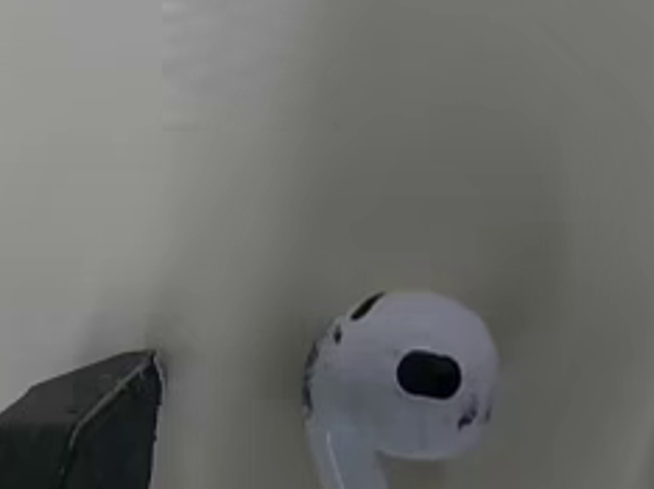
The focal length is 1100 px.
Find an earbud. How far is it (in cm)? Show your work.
Location: (401, 378)
Opposite edges: (307, 366), (443, 459)
Apparent size = sqrt((443 - 307)^2 + (459 - 366)^2) = 165 px
Physical size: about 1.5 cm
Depth = focal length * physical size / apparent size = 1100 * 1.5 / 165 = 10.0 cm
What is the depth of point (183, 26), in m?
0.093
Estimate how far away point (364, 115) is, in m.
0.096
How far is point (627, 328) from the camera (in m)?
0.104
